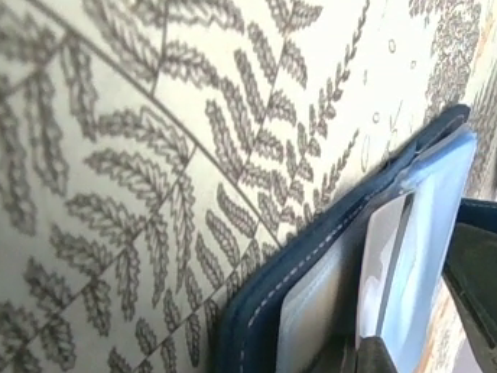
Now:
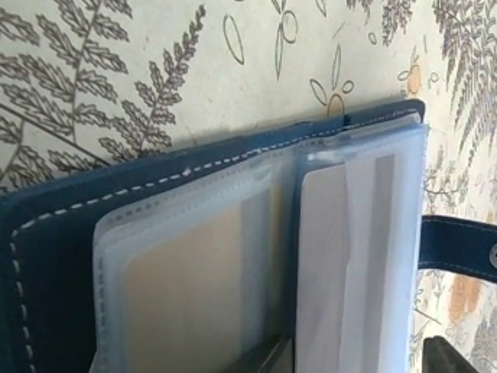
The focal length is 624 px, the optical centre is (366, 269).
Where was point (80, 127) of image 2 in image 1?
[281, 225]
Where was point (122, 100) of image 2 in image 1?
[304, 203]
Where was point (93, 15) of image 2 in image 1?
[310, 139]
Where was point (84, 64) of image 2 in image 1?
[296, 176]
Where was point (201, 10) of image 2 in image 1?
[356, 132]
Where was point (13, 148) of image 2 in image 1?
[249, 241]
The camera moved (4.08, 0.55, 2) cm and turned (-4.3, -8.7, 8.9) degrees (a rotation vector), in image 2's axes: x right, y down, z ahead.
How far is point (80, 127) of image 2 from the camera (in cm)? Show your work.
Same point in image 1: (281, 225)
Lens distortion: small
With the camera's turn undone = (281, 225) rotated by (4.3, 8.7, -8.9) degrees = (366, 185)
Disparity in x = 366 − 80 = 286 px
Pixels from centre = 366 − 366 = 0 px
Depth = (focal length × move right − pixels from centre × move ahead) ÷ disparity = (624 × 4.08 − 0 × 2) ÷ 286 = (2545.92 − 0) ÷ 286 = 2545.92 ÷ 286 = 8.9 cm
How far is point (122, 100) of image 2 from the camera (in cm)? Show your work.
Same point in image 1: (304, 203)
Lens distortion: small
With the camera's turn undone = (304, 203) rotated by (4.3, 8.7, -8.9) degrees = (385, 159)
Disparity in x = 385 − 122 = 263 px
Pixels from centre = 385 − 366 = 19 px
Depth = (focal length × move right − pixels from centre × move ahead) ÷ disparity = (624 × 4.08 − 19 × 2) ÷ 263 = (2545.92 − 38) ÷ 263 = 2507.92 ÷ 263 = 9.5 cm
